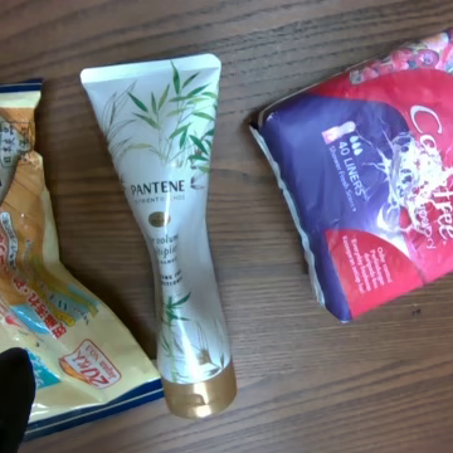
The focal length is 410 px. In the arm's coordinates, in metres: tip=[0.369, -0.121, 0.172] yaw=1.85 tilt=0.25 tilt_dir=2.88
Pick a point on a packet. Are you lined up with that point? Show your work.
Packet: at (380, 140)
Going straight down, the gripper lands at: (205, 220)
Offset right in the image ≈ 0.087 m
Offset up in the image ≈ 0.049 m
Image right, in the arm's axes = (cos(yaw), sin(yaw)) = (cos(1.85), sin(1.85)) = (-0.276, 0.961)
Image up, in the arm's axes = (-sin(yaw), cos(yaw)) = (-0.961, -0.276)
Move = offset right * image right + offset up * image up = 0.087 * (-0.276, 0.961) + 0.049 * (-0.961, -0.276) = (-0.071, 0.070) m
New position = tip + move = (0.369, -0.121) + (-0.071, 0.070) = (0.298, -0.051) m
Length of the move = sqrt((-0.071)^2 + 0.070^2) = 0.100 m
Lined up (within 0.02 m)? 0.100 >= 0.02, so no
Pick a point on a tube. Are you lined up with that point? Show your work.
Tube: at (154, 96)
Going straight down, the gripper lands at: (205, 220)
Offset right in the image ≈ -0.028 m
Offset up in the image ≈ 0.070 m
Image right, in the arm's axes = (cos(yaw), sin(yaw)) = (cos(1.85), sin(1.85)) = (-0.276, 0.961)
Image up, in the arm's axes = (-sin(yaw), cos(yaw)) = (-0.961, -0.276)
Move = offset right * image right + offset up * image up = -0.028 * (-0.276, 0.961) + 0.070 * (-0.961, -0.276) = (-0.060, -0.046) m
New position = tip + move = (0.369, -0.121) + (-0.060, -0.046) = (0.309, -0.167) m
Length of the move = sqrt((-0.060)^2 + (-0.046)^2) = 0.076 m
Lined up (within 0.02 m)? 0.076 >= 0.02, so no
